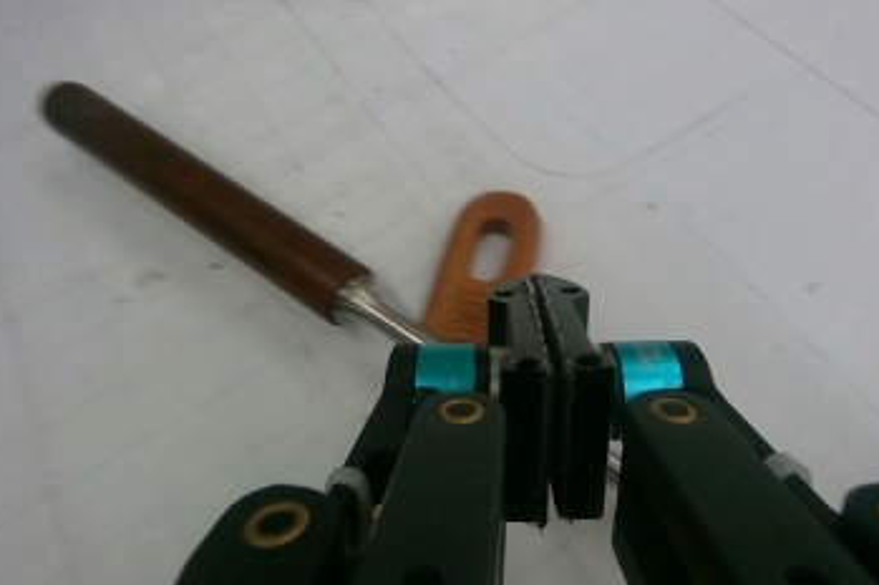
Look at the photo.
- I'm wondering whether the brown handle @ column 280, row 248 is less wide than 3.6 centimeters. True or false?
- True.
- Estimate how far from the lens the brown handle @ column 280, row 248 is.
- From the lens, the brown handle @ column 280, row 248 is about 144 millimeters away.
